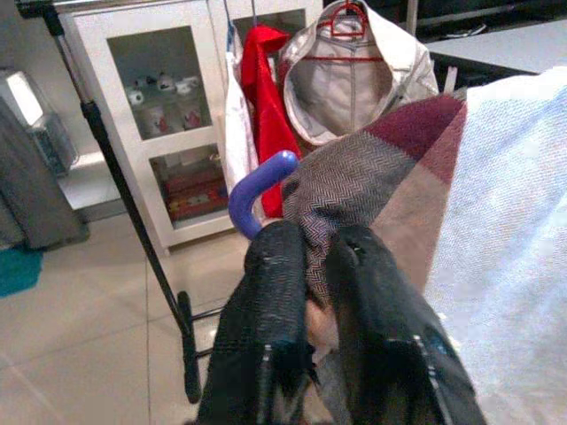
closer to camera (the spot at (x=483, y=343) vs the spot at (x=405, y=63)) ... The spot at (x=483, y=343).
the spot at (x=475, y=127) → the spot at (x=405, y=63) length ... 65.7 centimetres.
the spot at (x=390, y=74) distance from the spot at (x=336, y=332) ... 73.9 centimetres.
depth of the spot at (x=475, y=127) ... 9.6 centimetres.
